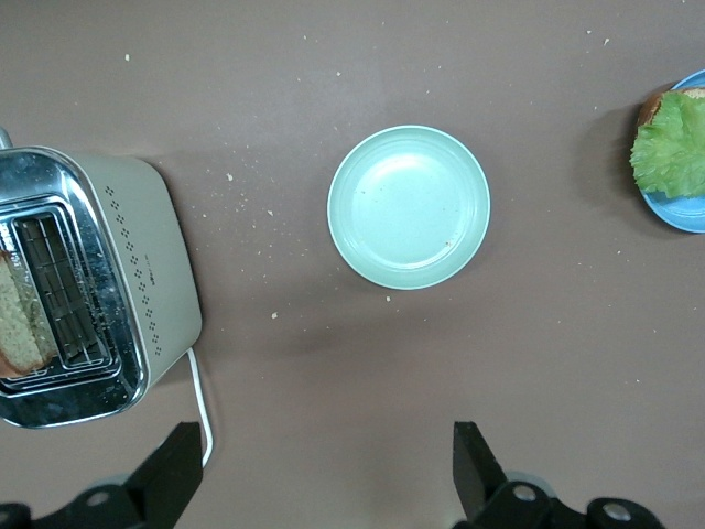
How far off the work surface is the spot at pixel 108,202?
Its height is 6.1 inches.
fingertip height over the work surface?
The drop is 15.6 inches.
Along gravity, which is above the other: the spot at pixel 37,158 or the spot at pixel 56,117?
The spot at pixel 37,158 is higher.
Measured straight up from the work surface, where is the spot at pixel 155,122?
Its height is 0.0 inches.
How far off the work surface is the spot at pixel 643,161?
It's 2.1 inches up.
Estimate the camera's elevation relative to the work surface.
It's 21.4 inches up.
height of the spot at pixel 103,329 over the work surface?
It's 7.2 inches up.
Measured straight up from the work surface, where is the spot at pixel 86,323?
Its height is 6.7 inches.
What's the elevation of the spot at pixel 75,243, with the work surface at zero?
It's 7.2 inches up.
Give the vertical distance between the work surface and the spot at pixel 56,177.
Its height is 7.2 inches.
